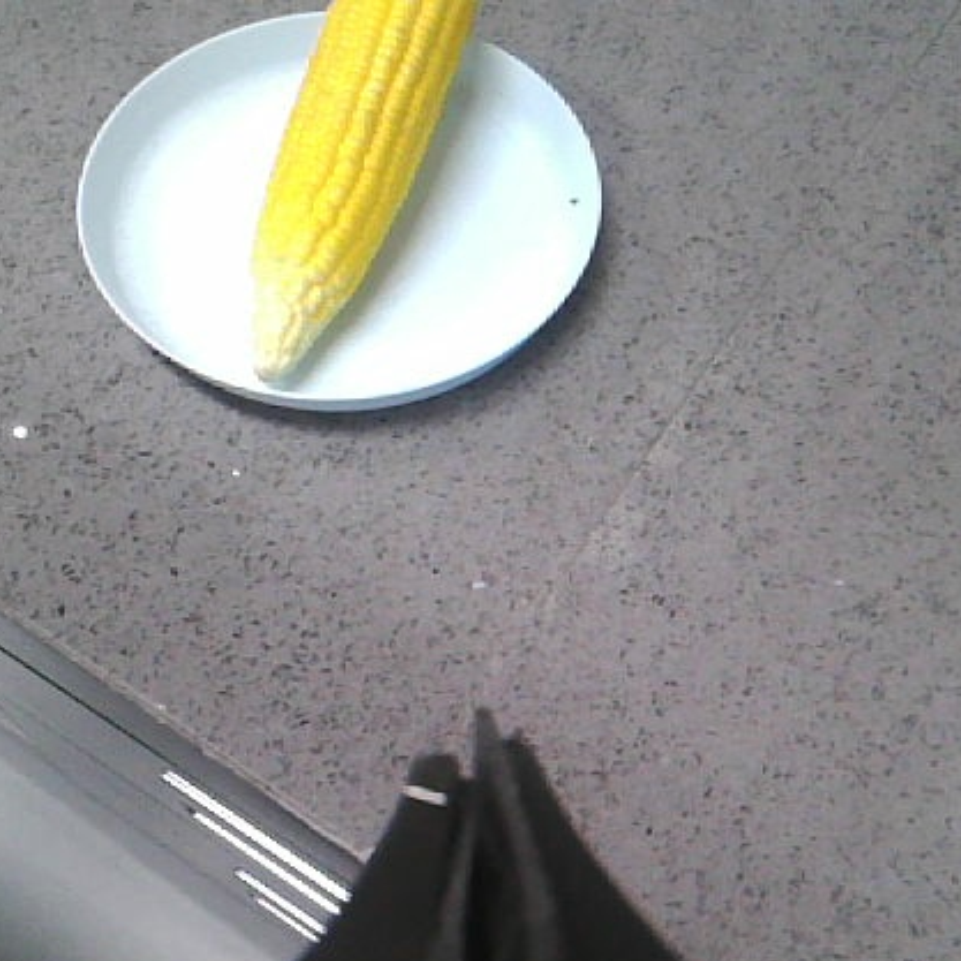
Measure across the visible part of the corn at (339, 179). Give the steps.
Real size ≈ 4.3 cm
Opposite edges: (278, 157), (401, 201)
Apparent size = √((401 - 278)² + (201 - 157)²) = 131 px
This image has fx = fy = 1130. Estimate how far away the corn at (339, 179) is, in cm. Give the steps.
Depth = focal length · real size / apparent size = 1130 · 4.3 / 131 = 37.1 cm
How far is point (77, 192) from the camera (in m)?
0.40
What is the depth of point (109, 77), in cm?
45.6
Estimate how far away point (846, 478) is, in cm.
37.5
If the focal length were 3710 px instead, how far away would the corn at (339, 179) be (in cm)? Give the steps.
Depth = focal length · real size / apparent size = 3710 · 4.3 / 131 = 121.8 cm
